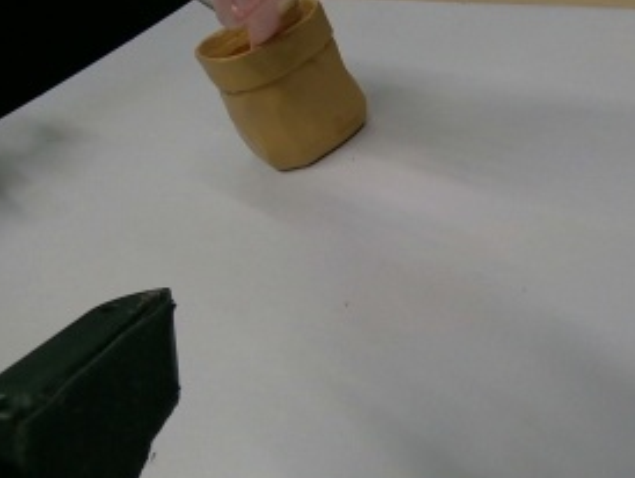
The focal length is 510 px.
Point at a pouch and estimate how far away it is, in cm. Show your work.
Position in the image: (281, 84)
Endpoints: (265, 44), (321, 159)
Size in pixels = sqrt((321 - 265)^2 + (159 - 44)^2) = 128 px
Physical size: about 7.4 cm
Depth = focal length * physical size / size in pixels = 510 * 7.4 / 128 = 29.5 cm
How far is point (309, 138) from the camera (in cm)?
30.2
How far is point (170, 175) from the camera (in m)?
0.360
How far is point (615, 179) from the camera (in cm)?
23.5
